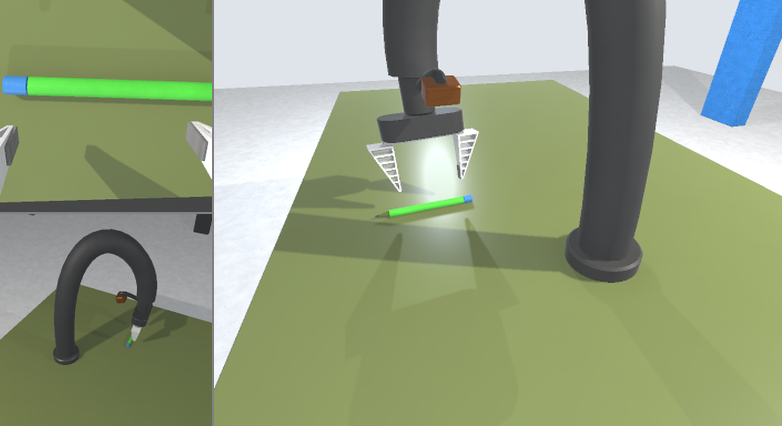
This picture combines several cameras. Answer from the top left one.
Between the spot at x=37, y=52 and the spot at x=69, y=190, the object deeper in the scene is the spot at x=69, y=190.
The distance between the camera and the spot at x=104, y=120 comes out to 7.0 inches.
Seen from the camera, the marker near x=116, y=88 lies at a depth of 6.3 inches.
In this image, the depth of the spot at x=127, y=96 is roughly 6.4 inches.
The spot at x=21, y=133 sits 6.9 inches from the camera.
Along the camera's viewing axis, the spot at x=196, y=31 is 6.5 inches out.
The z-distance from the camera to the spot at x=61, y=62 is 6.5 inches.
